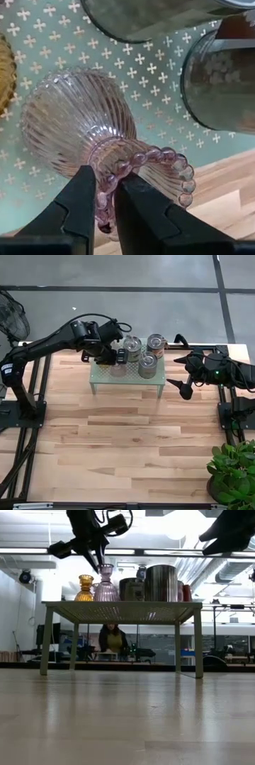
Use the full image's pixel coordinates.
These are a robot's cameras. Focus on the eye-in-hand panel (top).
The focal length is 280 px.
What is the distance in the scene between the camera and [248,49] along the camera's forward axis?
6.52 inches

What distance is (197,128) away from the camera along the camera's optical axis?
228 millimetres

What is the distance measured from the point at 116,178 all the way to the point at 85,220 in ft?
0.101

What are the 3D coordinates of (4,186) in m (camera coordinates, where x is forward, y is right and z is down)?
(0.165, -0.077, 0.037)

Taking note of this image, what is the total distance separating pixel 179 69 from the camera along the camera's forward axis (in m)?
0.214

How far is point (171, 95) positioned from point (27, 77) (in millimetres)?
104

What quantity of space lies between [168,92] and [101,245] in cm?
25.6

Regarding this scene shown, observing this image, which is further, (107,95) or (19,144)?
(19,144)

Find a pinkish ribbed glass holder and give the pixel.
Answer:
[76,126]

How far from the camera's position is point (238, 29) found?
16.1cm

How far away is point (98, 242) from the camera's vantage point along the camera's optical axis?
37.3cm

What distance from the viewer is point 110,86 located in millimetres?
152

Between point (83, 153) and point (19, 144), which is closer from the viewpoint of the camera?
point (83, 153)

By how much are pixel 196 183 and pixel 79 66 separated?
1.036 ft

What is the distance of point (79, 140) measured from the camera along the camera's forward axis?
0.126m

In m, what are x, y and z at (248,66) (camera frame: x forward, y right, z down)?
(0.166, 0.064, -0.033)

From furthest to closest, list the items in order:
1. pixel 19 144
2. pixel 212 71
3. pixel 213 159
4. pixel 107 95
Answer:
pixel 213 159
pixel 212 71
pixel 19 144
pixel 107 95

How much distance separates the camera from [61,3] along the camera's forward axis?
169 millimetres
